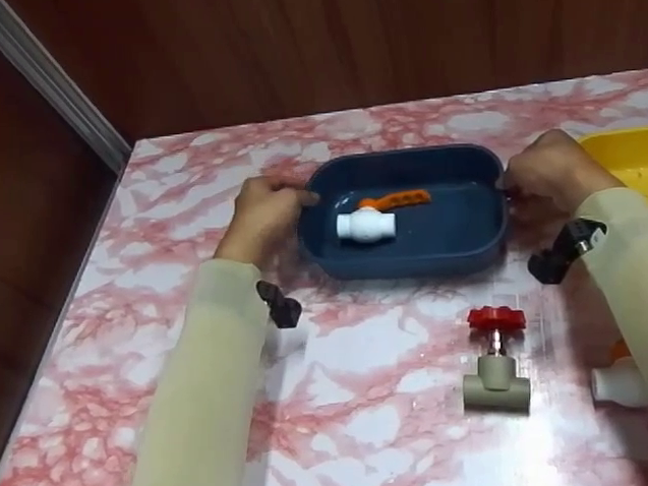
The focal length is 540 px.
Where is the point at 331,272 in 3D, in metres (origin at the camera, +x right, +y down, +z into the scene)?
(0.010, 0.036, 0.671)

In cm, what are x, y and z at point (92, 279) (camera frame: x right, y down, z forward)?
(-32.4, 5.1, 79.8)

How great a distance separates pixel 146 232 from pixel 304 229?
268mm

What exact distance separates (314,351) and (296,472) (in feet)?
0.43

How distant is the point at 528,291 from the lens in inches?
22.84

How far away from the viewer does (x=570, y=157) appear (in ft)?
1.53

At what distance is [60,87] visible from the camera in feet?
2.72

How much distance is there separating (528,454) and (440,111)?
1.600 ft

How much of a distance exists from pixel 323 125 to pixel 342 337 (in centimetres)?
36.5

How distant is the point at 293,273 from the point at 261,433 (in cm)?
20.0

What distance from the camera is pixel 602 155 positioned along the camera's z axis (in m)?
0.60

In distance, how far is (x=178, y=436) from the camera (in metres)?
0.43

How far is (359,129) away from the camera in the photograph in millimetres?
807

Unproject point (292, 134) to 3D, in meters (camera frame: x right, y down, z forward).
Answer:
(-0.048, -0.170, 0.844)

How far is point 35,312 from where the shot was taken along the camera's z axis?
0.83 meters

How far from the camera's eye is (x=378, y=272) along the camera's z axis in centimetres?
65.0

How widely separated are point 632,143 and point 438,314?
29.7cm

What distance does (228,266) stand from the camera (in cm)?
52.9
